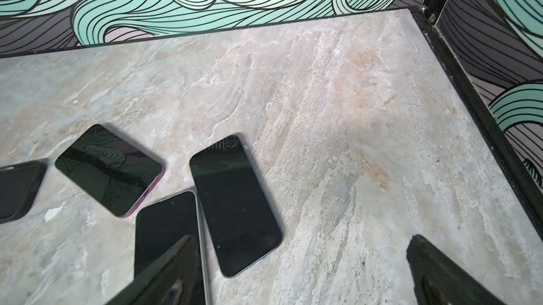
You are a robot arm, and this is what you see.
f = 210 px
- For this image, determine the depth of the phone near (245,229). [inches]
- Depth: 9.2in.
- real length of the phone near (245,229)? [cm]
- Looks like 14.4cm.
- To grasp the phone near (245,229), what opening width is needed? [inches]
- Probably around 2.8in.
